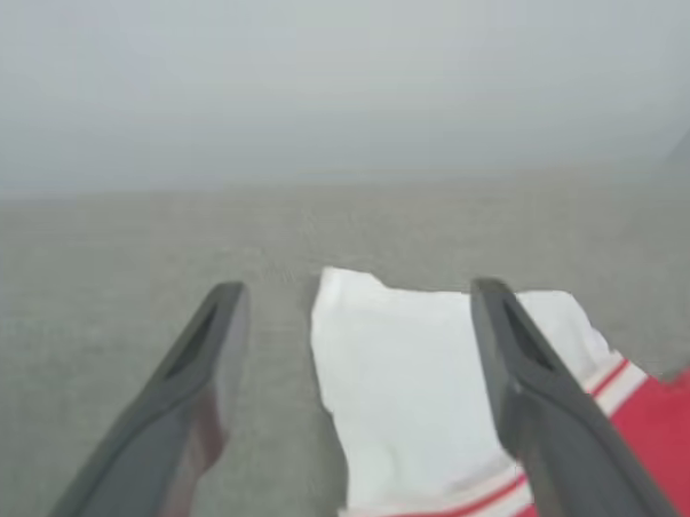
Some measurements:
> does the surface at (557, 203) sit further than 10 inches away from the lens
yes
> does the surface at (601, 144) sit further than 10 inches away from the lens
yes
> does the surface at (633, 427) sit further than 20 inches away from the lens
no
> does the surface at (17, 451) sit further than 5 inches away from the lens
yes
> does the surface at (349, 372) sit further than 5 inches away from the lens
yes
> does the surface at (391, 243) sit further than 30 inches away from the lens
no
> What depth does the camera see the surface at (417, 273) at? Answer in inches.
12.7
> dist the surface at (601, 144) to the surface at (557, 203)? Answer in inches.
11.7
